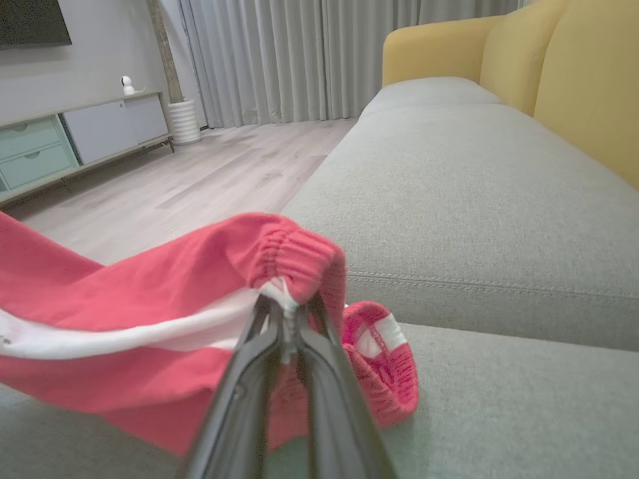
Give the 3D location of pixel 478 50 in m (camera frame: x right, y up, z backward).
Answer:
(0.976, 1.165, -2.194)

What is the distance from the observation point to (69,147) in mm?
1907

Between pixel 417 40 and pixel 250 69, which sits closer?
pixel 417 40

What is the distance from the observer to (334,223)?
46.9 centimetres

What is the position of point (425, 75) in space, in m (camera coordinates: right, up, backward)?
(0.700, 1.098, -2.354)

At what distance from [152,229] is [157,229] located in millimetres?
26

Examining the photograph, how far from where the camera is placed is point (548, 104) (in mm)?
1060

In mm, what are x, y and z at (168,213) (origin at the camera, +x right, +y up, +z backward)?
(-746, 132, -1562)

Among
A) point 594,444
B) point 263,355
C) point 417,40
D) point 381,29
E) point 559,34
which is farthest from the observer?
point 381,29

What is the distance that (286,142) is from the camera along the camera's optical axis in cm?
277.2

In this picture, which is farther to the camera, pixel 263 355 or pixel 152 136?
pixel 152 136

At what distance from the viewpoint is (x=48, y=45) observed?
78.38 inches

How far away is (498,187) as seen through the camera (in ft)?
1.662

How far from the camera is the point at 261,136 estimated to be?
10.204 feet

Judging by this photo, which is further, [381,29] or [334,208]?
[381,29]

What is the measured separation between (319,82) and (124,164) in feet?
6.678

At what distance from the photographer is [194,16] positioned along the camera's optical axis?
11.131ft

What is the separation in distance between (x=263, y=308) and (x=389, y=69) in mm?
2675

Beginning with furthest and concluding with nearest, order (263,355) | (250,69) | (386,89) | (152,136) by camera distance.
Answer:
(250,69)
(152,136)
(386,89)
(263,355)

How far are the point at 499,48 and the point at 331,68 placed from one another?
1.926m

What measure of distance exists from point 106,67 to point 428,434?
3.259 metres

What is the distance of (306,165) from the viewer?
2.073 metres

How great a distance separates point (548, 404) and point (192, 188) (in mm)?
1942
